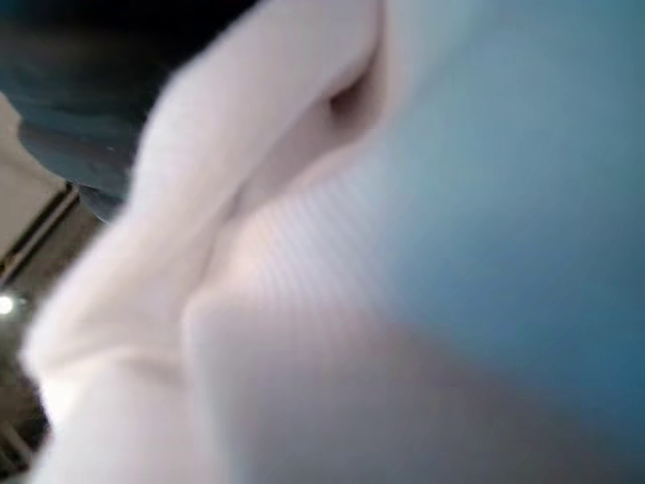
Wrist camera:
[INFO] sensor-to-pixel x=452, y=345 distance: 2.9 inches.
[INFO] pixel x=484, y=42 distance from pixel x=418, y=298: 2.6 inches.
[INFO] distance between pixel x=279, y=399 and pixel x=384, y=271: 1.7 inches.
[INFO] pixel x=279, y=399 distance from viewpoint: 3.2 inches.
[INFO] pixel x=419, y=291 to pixel x=128, y=398 straight line: 2.8 inches.
[INFO] sensor-to-pixel x=418, y=298 distance: 3.0 inches.
[INFO] pixel x=384, y=271 observed depth: 3.1 inches.
